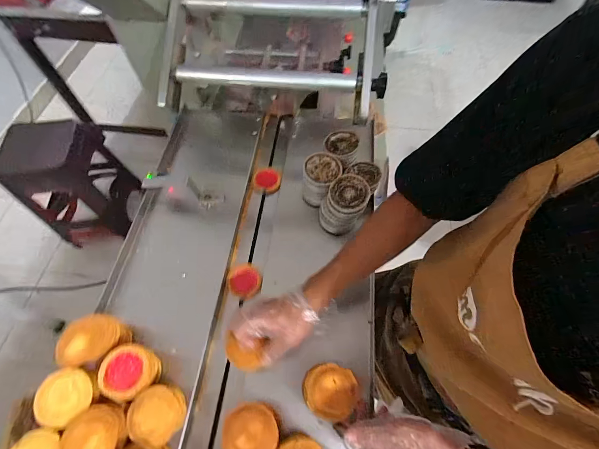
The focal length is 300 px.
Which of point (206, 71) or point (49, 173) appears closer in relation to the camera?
point (206, 71)

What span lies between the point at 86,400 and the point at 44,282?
126.7 centimetres

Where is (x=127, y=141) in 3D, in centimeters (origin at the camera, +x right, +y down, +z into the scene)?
(-98.1, -47.5, 171.7)

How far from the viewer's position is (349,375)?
444 mm

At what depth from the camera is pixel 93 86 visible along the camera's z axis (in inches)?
68.15

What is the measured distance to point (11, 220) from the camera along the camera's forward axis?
137.4 centimetres

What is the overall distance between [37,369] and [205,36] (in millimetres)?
1445

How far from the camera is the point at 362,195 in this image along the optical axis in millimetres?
565

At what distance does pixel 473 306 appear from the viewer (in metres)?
0.273

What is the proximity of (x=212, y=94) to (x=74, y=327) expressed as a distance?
64.6 centimetres

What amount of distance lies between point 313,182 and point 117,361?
44.0 centimetres

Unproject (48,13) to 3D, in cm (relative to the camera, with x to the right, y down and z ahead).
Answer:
(-100.7, -84.5, 120.4)

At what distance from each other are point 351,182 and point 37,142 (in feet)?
4.314

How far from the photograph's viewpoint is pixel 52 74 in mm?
1584

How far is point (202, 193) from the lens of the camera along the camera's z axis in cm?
67.1

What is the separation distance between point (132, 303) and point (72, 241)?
3.698 feet

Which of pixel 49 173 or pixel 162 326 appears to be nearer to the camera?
pixel 162 326

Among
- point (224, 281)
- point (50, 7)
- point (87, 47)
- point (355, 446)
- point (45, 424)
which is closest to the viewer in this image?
point (355, 446)

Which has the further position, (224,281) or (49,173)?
(49,173)

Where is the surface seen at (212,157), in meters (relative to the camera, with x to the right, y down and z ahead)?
(-0.267, -0.209, 0.926)

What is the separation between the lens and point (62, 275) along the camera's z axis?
1.397 m

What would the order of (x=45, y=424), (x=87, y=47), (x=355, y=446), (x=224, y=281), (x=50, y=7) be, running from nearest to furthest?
(x=355, y=446), (x=45, y=424), (x=224, y=281), (x=50, y=7), (x=87, y=47)

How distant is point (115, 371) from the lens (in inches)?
17.76
